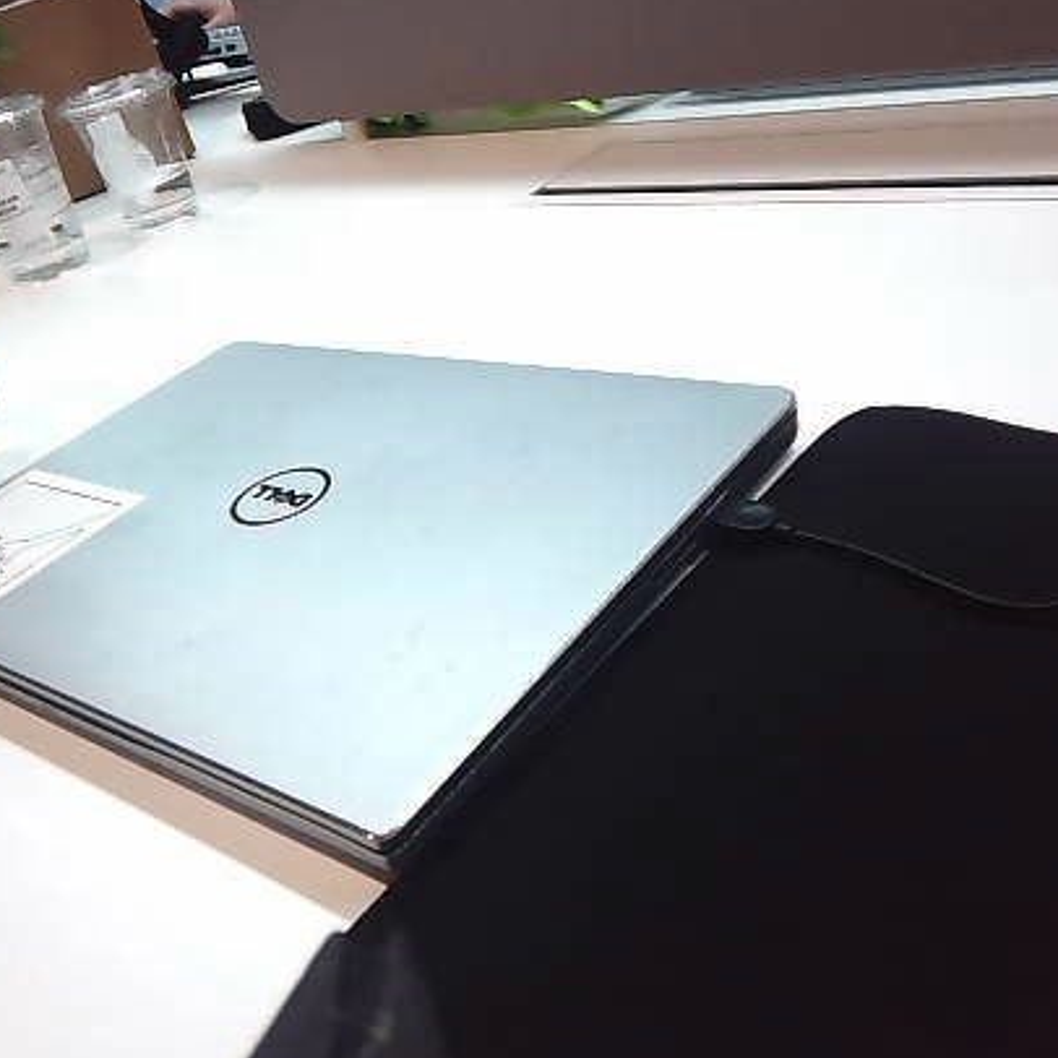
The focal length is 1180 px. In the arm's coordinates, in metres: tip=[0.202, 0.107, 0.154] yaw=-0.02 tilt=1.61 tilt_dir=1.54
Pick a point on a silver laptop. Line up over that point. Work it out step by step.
Silver laptop: at (337, 553)
Where the gripper would land: below the image
Error right in the image ~ -0.074 m
Error up in the image ~ 0.280 m
Image right, in the arm's axes = (cos(yaw), sin(yaw)) = (cos(-0.02), sin(-0.02)) = (1.000, -0.020)
Image up, in the arm's axes = (-sin(yaw), cos(yaw)) = (0.020, 1.000)
Move = error right * image right + error up * image up = -0.074 * (1.000, -0.020) + 0.280 * (0.020, 1.000) = (-0.068, 0.281) m
Target = tip + move = (0.202, 0.107) + (-0.068, 0.281) = (0.134, 0.388) m
Length of the move = sqrt((-0.068)**2 + 0.281**2) = 0.289 m
Lined up already (within 0.02 m)? 0.289 >= 0.02, so no
